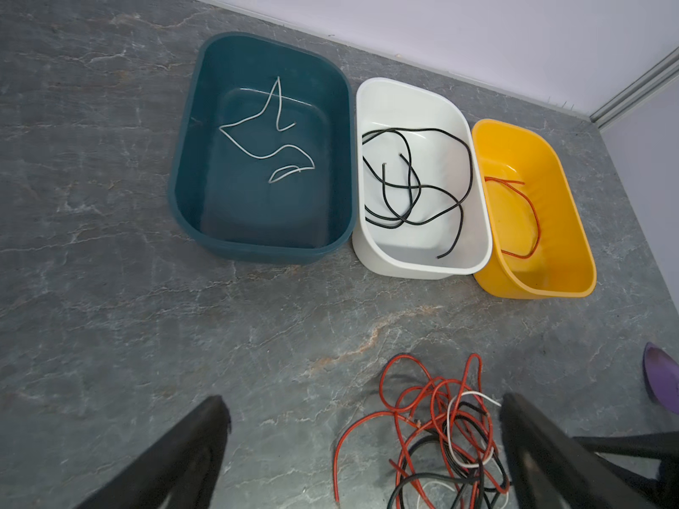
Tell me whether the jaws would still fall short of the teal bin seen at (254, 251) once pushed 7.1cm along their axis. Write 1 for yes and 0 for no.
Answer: 1
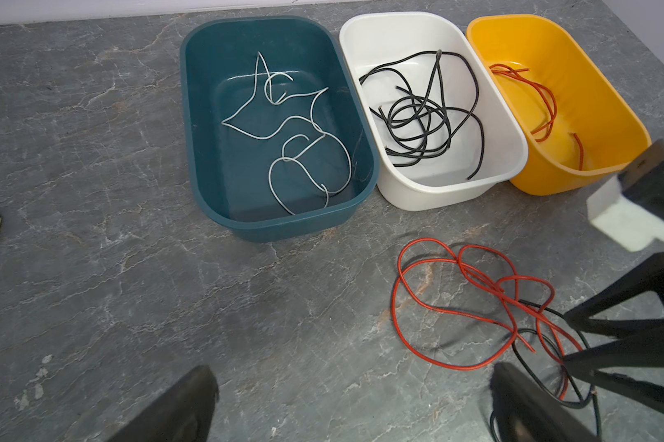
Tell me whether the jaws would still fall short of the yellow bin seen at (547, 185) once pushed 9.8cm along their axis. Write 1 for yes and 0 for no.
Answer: 1
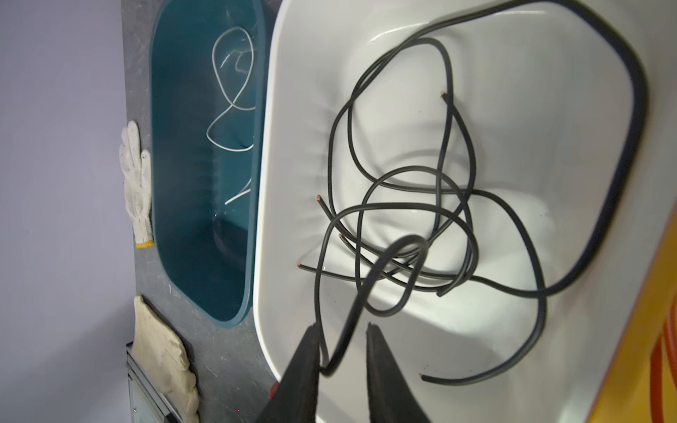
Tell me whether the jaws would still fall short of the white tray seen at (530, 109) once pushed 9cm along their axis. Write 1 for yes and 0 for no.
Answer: 0
